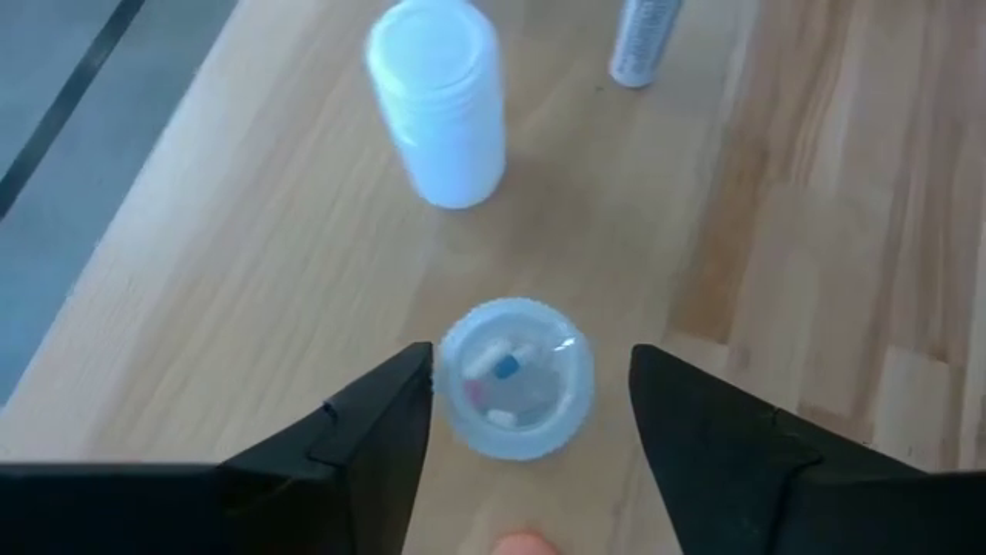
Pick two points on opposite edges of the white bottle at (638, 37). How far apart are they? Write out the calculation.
Actual span ≈ 1.7 cm
Opposite edges: (618, 31), (665, 47)
Span in the image = sqrt((665 - 618)^2 + (47 - 31)^2) = 50 px
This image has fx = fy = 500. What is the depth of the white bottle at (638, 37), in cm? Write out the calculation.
Depth = focal length * actual span / span in the image = 500 * 1.7 / 50 = 17.0 cm
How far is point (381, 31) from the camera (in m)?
0.12
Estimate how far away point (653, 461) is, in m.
0.10
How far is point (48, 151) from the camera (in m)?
1.33
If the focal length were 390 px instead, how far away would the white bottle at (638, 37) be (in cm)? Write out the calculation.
Depth = focal length * actual span / span in the image = 390 * 1.7 / 50 = 13.3 cm
